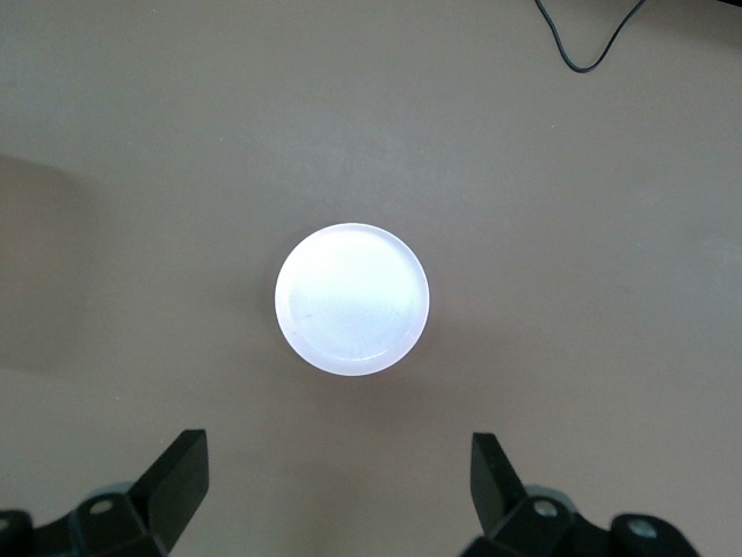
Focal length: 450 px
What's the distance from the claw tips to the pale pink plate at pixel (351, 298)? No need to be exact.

approx. 15 in

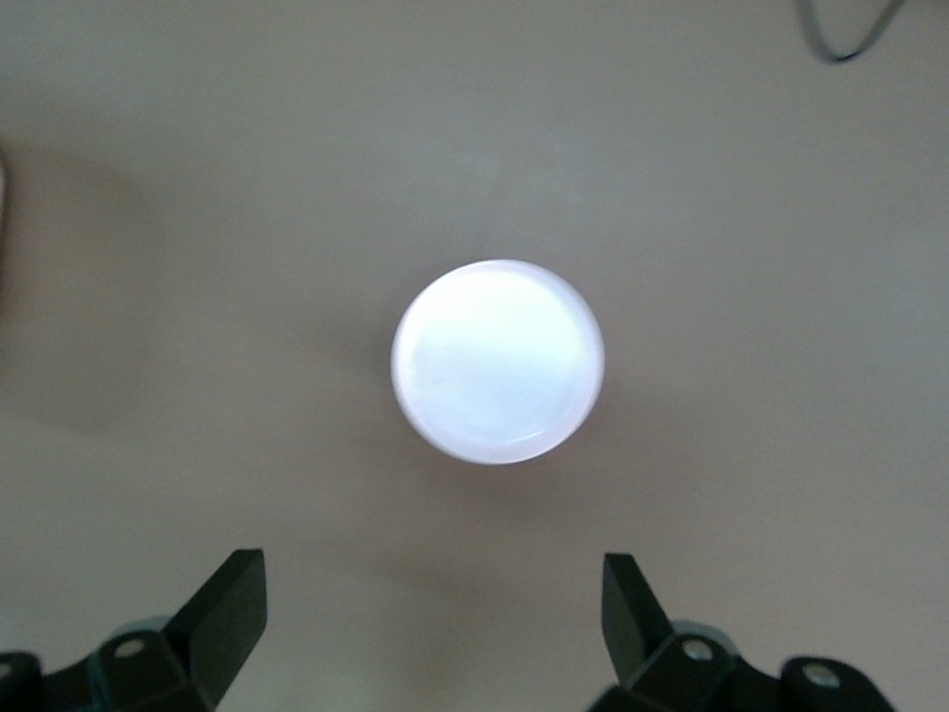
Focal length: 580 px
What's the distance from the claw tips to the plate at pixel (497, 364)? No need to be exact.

approx. 15 in

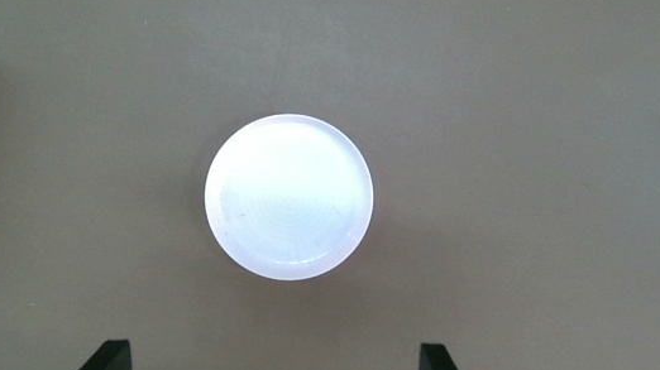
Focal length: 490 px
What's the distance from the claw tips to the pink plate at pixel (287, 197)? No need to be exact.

approx. 15 in

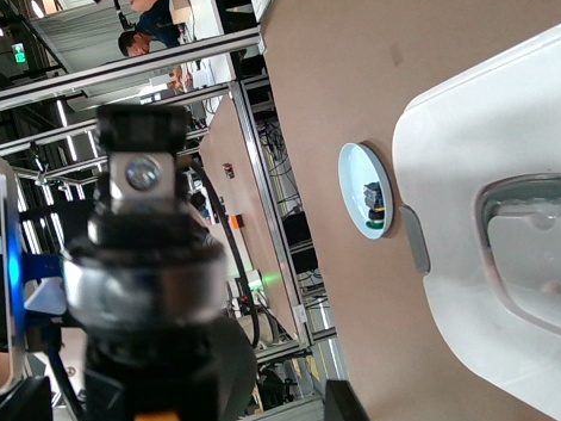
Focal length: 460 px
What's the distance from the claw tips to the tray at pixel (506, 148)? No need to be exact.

approx. 9 in

